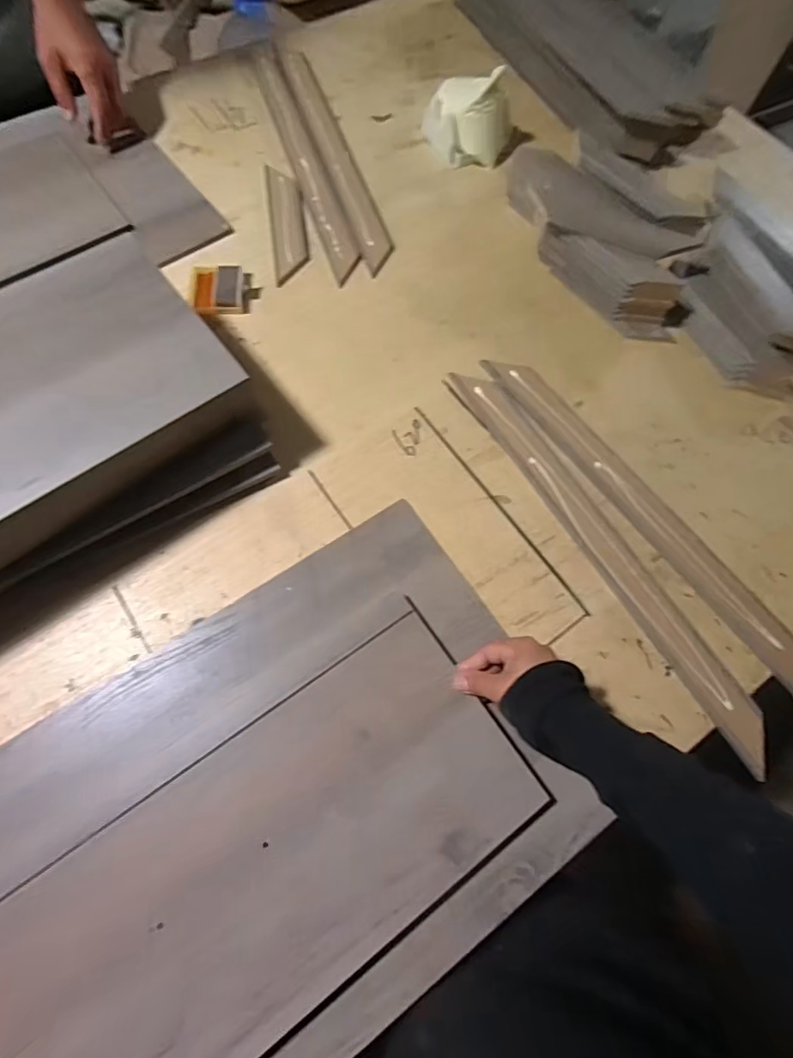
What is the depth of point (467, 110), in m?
0.716
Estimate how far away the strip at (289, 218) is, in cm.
72.1
